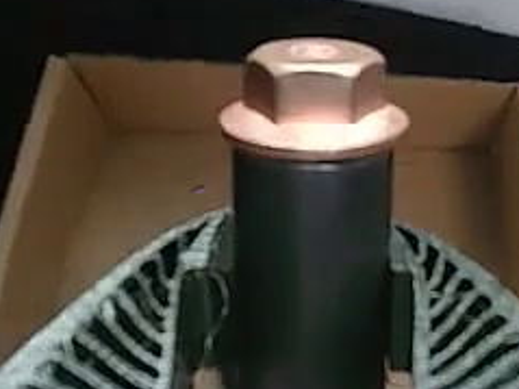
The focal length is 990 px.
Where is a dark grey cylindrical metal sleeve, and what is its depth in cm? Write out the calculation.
Pixel: (311, 220)
Opposite edges: (233, 297), (385, 297)
Size in pixels = 385 − 233 = 152 px
True size ≈ 1.9 cm
Depth = focal length × true size / size in pixels = 990 × 1.9 / 152 = 12.4 cm
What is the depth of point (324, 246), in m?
0.12
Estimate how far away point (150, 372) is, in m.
0.10
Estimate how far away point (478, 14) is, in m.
0.38
